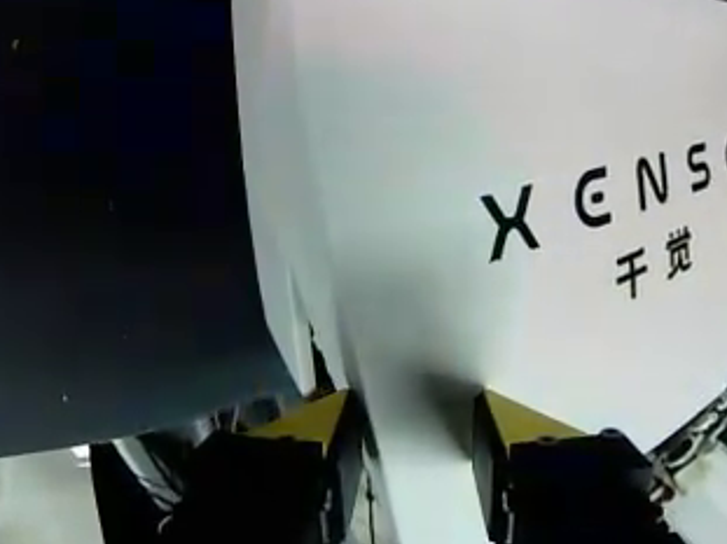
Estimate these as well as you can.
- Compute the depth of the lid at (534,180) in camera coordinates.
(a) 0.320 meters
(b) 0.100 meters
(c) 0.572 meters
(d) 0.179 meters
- (b)
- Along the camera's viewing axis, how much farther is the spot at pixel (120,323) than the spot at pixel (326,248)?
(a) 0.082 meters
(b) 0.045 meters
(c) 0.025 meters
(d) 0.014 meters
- (a)
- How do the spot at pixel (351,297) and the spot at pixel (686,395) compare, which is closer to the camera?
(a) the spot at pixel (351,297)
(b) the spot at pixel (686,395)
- (a)
